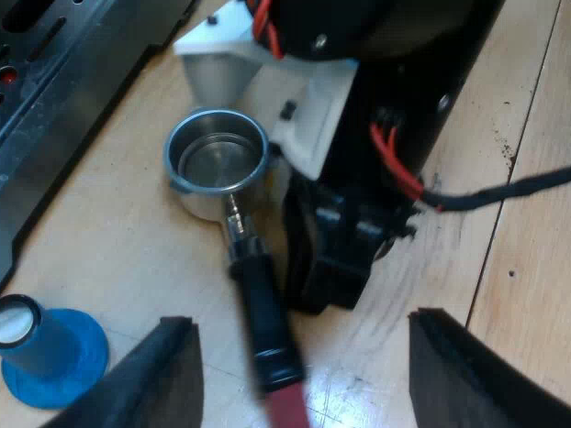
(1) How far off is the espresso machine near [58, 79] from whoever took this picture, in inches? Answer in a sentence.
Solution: The distance from the camera to the espresso machine near [58, 79] comes out to 11.9 in.
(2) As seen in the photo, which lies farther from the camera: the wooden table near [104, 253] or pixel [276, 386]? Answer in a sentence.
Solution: Given the wooden table near [104, 253] and pixel [276, 386], the farther one from the lens is the wooden table near [104, 253].
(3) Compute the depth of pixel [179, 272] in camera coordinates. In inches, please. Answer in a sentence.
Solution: The photo places pixel [179, 272] at a depth of 12.3 in.
